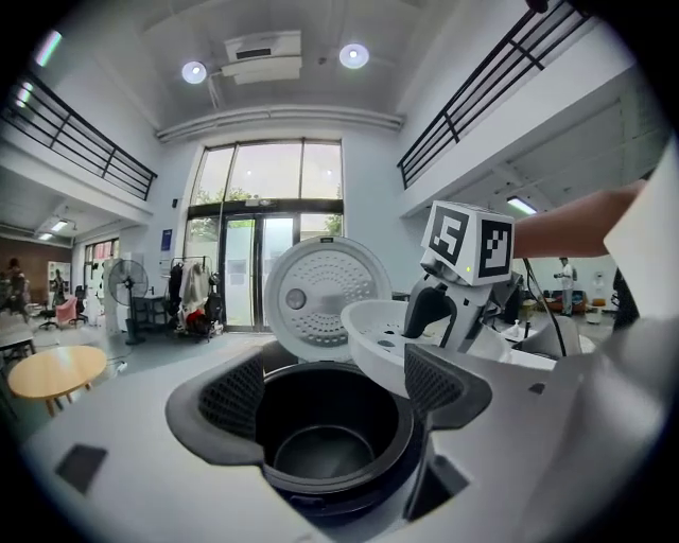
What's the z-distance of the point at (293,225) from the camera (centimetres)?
412.3 centimetres
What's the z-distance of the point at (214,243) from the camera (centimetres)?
387.5 centimetres
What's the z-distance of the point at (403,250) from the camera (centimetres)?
419.7 centimetres
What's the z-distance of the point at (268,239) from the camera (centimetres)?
402.5 centimetres
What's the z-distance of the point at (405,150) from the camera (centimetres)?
404.6 centimetres
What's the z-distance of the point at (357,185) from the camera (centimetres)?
416.9 centimetres
